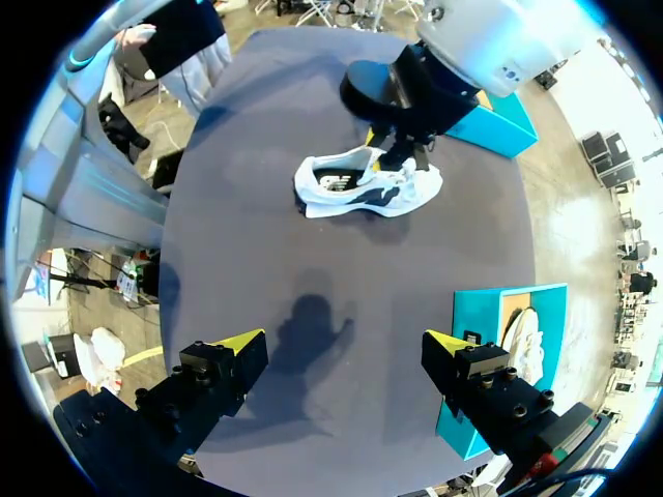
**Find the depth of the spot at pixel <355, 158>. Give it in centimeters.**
35.1 cm.

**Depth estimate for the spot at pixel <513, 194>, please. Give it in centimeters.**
48.9 cm.

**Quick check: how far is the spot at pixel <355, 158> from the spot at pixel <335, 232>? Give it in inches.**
5.5 in.

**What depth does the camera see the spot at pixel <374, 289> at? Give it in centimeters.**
40.3 cm.

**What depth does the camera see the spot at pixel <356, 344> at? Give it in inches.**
15.2 in.

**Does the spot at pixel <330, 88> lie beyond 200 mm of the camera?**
Yes.

